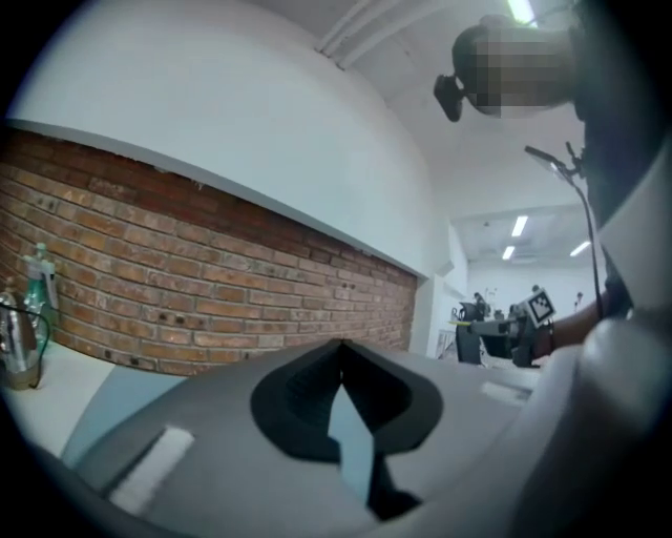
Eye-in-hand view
farther from camera (the spot at pixel (x=287, y=310) vs the spot at pixel (x=232, y=259)): spot at pixel (x=287, y=310)
the spot at pixel (x=387, y=227)-to-spot at pixel (x=389, y=324) depth gap (inches): 10.9
the spot at pixel (x=287, y=310) → the spot at pixel (x=226, y=267) length (inches): 11.7
front-most of the spot at pixel (x=345, y=283), the spot at pixel (x=226, y=267): spot at pixel (x=226, y=267)
lens-to-spot at pixel (x=269, y=194) distance (inches): 18.3
spatial distance the spot at pixel (x=345, y=283) to the spot at pixel (x=387, y=227) (inches): 16.8
